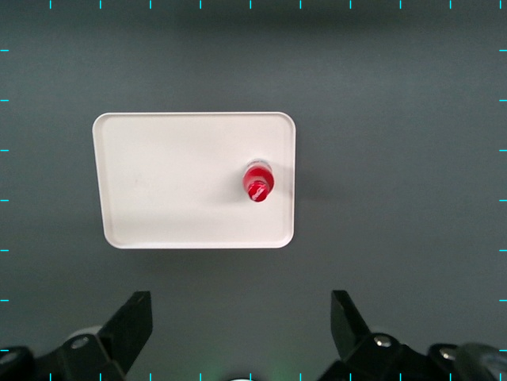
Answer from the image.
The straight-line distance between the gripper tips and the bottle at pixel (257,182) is twenty-nine centimetres.
